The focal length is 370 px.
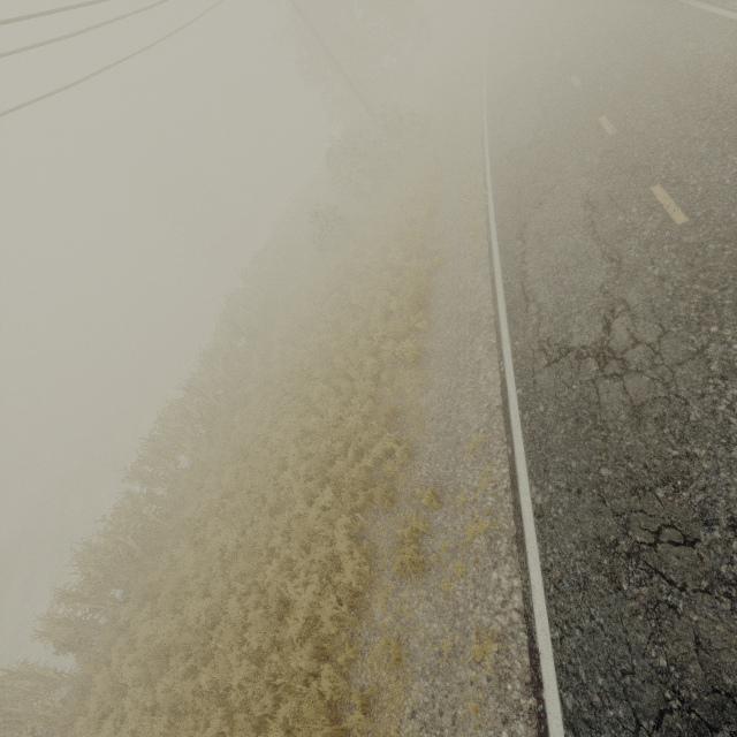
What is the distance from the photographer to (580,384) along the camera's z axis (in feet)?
21.1

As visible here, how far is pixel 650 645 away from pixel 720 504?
1804mm

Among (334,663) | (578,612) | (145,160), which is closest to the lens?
(578,612)

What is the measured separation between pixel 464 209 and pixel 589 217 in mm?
5902

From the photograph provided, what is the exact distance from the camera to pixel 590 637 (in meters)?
4.41

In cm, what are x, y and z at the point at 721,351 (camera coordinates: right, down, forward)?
(508, -24, 531)

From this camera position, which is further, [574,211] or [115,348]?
[115,348]

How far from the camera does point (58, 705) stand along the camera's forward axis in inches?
385

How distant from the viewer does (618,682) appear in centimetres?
404

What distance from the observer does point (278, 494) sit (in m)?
10.3

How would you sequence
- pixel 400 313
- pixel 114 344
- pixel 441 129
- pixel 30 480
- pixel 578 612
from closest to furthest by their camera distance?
1. pixel 578 612
2. pixel 400 313
3. pixel 441 129
4. pixel 30 480
5. pixel 114 344

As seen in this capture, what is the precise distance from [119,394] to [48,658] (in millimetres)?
31869

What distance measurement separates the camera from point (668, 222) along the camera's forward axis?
23.9 ft

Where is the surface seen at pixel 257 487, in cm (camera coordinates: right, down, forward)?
(-320, 344, 1062)

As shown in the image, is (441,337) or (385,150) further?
(385,150)

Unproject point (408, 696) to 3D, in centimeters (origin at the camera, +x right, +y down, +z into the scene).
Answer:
(57, 473, 532)

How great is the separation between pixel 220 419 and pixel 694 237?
15659 mm

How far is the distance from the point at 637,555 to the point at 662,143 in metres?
9.54

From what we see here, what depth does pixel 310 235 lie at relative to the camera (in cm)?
2134

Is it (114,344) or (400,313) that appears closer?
(400,313)

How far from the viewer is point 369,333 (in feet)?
41.4

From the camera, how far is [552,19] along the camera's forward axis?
21219 millimetres
